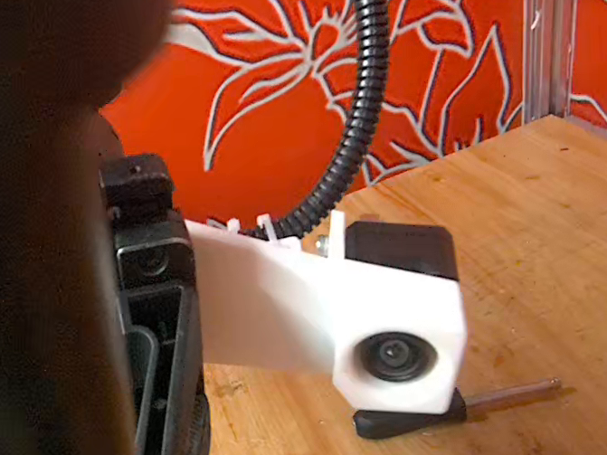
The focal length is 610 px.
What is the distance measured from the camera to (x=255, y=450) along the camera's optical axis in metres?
0.477

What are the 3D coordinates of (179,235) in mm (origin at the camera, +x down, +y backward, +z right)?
(2, -163, -34)

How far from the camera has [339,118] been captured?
789 millimetres

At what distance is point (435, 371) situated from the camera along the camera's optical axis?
0.210m

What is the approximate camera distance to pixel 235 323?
0.194 m

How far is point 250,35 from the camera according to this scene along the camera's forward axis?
27.81 inches

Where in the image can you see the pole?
(17, 334)

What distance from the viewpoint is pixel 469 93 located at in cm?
83.9

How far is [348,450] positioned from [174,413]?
352 mm

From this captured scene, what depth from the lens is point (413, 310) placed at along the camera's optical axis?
0.202m

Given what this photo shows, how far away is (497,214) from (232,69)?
1.009ft

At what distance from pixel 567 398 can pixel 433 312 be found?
1.078 feet

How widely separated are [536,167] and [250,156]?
29.9cm

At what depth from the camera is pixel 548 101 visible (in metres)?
0.857

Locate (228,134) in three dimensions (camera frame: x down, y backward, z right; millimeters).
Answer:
(-102, -743, -95)
